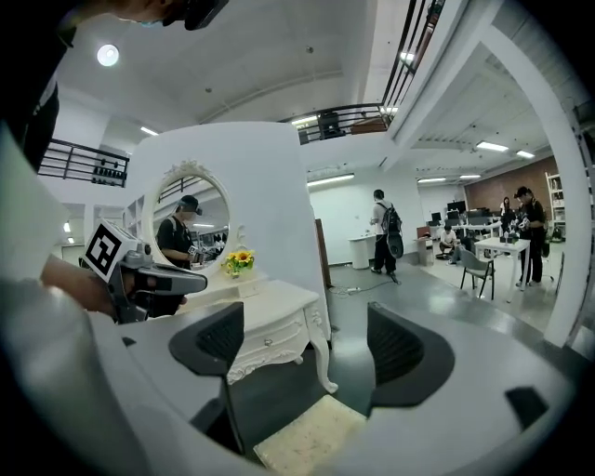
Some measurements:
Give an estimate of the distance between the surface at x=293, y=235 and the surface at x=394, y=205. Give it in meters. A rough figure will do. Just the number. 3.7
Give an estimate of the distance between the surface at x=286, y=353 and the surface at x=347, y=321. Give it in meters. A rough figure will do. Just the number. 1.3
Give an estimate of the distance between the surface at x=333, y=148 and the surface at x=363, y=161. Give it in meters. A rough figure will do. Just the number. 1.1
Ranking the surface at x=293, y=235 and the surface at x=394, y=205 by distance from the camera, which comes out farther? surface at x=394, y=205
Please report the distance between the lens and the surface at x=347, y=321. Give it in meters. A rough figure will do. Just the number. 1.5
What's the z-distance of the surface at x=333, y=148 from the camera, in meters? A rough figure will do. Just the number. 2.5
What's the camera's distance to the surface at x=363, y=161, in meters? A rough figure will do. Just the number. 3.1
closer one? the surface at x=286, y=353 / the surface at x=391, y=180 surface at x=286, y=353
